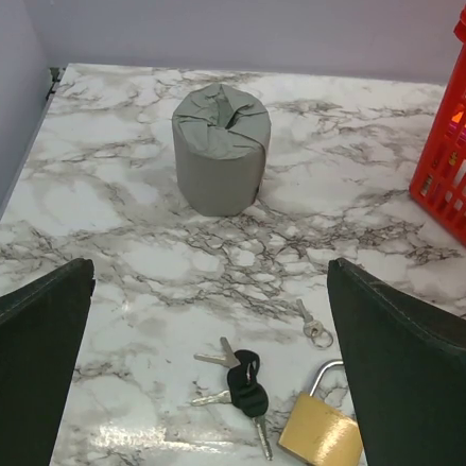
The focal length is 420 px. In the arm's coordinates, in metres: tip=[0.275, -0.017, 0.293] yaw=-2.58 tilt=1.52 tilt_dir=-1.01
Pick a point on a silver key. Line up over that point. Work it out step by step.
Silver key: pixel (260, 420)
Where the gripper would land: (207, 424)
Offset right in the picture ~ 0.048 m
Offset up in the picture ~ 0.003 m
Picture right, in the arm's axes = (cos(yaw), sin(yaw)) = (cos(-2.58), sin(-2.58)) = (-0.846, -0.533)
Picture up, in the arm's axes = (-sin(yaw), cos(yaw)) = (0.533, -0.846)
Move = offset right * picture right + offset up * picture up = 0.048 * (-0.846, -0.533) + 0.003 * (0.533, -0.846) = (-0.039, -0.028) m
New position = tip + move = (0.275, -0.017) + (-0.039, -0.028) = (0.236, -0.045) m
Length of the move = sqrt((-0.039)**2 + (-0.028)**2) = 0.048 m
Lined up to begin with (within 0.02 m)? 0.048 >= 0.02, so no
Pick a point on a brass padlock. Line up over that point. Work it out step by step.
Brass padlock: pixel (320, 434)
Where the gripper would land: (207, 424)
Offset right in the picture ~ 0.097 m
Offset up in the picture ~ -0.011 m
Picture right, in the arm's axes = (cos(yaw), sin(yaw)) = (cos(-2.58), sin(-2.58)) = (-0.846, -0.533)
Picture up, in the arm's axes = (-sin(yaw), cos(yaw)) = (0.533, -0.846)
Move = offset right * picture right + offset up * picture up = 0.097 * (-0.846, -0.533) + (-0.011) * (0.533, -0.846) = (-0.088, -0.042) m
New position = tip + move = (0.275, -0.017) + (-0.088, -0.042) = (0.187, -0.059) m
Length of the move = sqrt((-0.088)**2 + (-0.042)**2) = 0.098 m
Lined up to begin with (within 0.02 m)? 0.098 >= 0.02, so no
